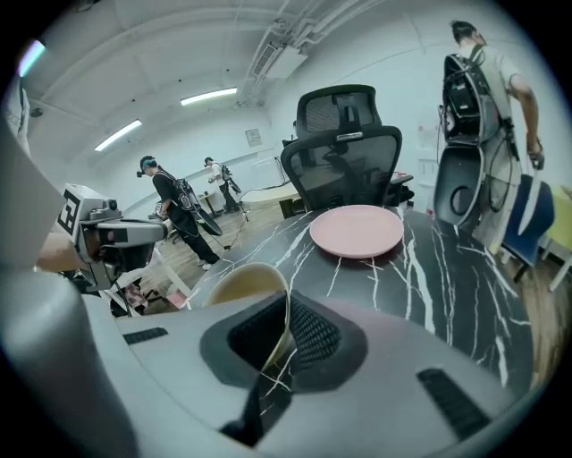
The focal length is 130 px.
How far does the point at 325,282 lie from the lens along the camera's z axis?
25.4cm

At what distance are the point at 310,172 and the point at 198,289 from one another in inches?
22.20

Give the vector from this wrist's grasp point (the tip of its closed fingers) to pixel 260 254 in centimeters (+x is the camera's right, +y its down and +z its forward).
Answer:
(-7.4, 2.8, 29.1)

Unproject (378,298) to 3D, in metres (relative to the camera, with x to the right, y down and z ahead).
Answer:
(0.154, 0.120, 0.188)

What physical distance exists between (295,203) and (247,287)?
88.5cm

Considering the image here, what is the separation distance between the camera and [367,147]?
1.401ft

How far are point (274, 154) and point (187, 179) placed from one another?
2.976m

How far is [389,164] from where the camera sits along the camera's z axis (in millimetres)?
474

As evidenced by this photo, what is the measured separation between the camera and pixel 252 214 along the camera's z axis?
3.174 meters

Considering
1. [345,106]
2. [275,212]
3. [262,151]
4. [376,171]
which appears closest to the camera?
[345,106]

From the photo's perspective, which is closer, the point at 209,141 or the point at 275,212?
the point at 275,212

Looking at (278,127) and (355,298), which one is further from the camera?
(278,127)

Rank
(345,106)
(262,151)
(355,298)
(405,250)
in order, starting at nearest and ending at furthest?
(355,298) < (405,250) < (345,106) < (262,151)

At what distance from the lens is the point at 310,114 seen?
1.316 ft

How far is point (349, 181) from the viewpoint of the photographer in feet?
1.810

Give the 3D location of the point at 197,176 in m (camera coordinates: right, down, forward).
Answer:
(-2.731, -1.547, 3.557)

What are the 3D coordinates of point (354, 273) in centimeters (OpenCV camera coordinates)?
(13.5, 9.3, 25.0)

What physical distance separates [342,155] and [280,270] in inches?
18.34

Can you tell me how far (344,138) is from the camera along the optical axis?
38.7 cm

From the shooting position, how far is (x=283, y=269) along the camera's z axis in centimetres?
31.8

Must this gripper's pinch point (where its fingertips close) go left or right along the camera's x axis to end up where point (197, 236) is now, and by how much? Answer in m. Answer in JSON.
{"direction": "left", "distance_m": 1.012}

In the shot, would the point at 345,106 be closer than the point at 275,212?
Yes

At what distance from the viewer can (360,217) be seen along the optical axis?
39.5 cm

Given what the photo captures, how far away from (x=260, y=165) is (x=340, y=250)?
1.055 m

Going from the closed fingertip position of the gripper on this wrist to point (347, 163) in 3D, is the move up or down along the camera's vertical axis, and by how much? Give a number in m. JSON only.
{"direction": "up", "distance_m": 0.309}

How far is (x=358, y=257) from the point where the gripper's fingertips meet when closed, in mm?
220

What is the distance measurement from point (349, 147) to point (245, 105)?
4886 mm
